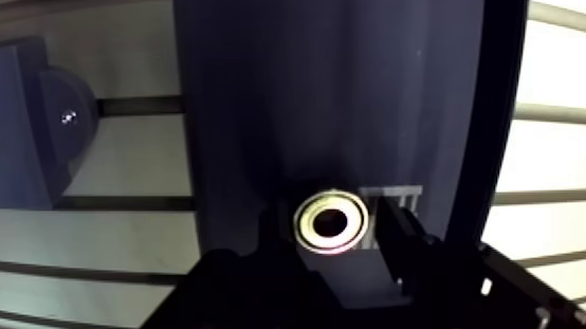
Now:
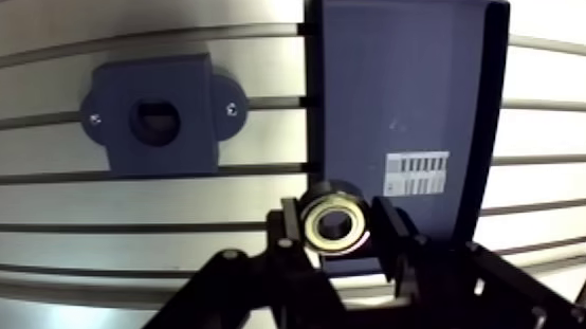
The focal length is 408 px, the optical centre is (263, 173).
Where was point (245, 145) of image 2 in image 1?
[103, 168]
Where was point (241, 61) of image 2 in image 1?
[85, 45]
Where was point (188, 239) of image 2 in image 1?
[57, 286]
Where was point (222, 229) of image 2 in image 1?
[90, 277]
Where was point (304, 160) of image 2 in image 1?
[188, 193]
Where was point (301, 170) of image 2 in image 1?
[188, 207]
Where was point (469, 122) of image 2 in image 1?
[455, 139]
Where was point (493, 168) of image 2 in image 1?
[493, 207]
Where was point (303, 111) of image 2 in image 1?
[179, 118]
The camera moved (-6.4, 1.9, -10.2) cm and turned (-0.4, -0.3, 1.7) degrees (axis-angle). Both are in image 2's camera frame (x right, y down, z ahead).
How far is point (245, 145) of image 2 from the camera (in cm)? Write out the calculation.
Match in image 1: (103, 168)
Lens distortion: too large to triangulate
Depth ≈ 28.7 cm
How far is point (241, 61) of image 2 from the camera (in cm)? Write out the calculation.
Match in image 1: (85, 45)
Lens distortion: too large to triangulate
Depth ≈ 25.8 cm
